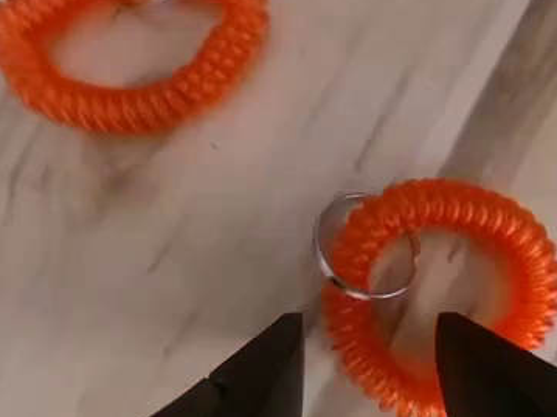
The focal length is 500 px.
- If I rotate the picture 270 degrees clockwise, is the gripper below or above the orange-red spring keychain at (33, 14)?
[A] below
[B] above
- B
- Which way, right or left, should a helper shove the orange-red spring keychain, as seen by the camera, so the gap between it and the gripper shrinks?
[A] right
[B] left
- A
- If this photo were cropped to just its right half, would most of the orange-red coil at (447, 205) survive the crop?
[A] yes
[B] no
- A
- If the orange-red coil were pushed sideways toward the image's middle, would it go right or left?
[A] right
[B] left
- B
- With a dark bar growing down from the image's top, would the orange-red spring keychain stay uncovered longer than the orange-red coil?
[A] no
[B] yes
- A
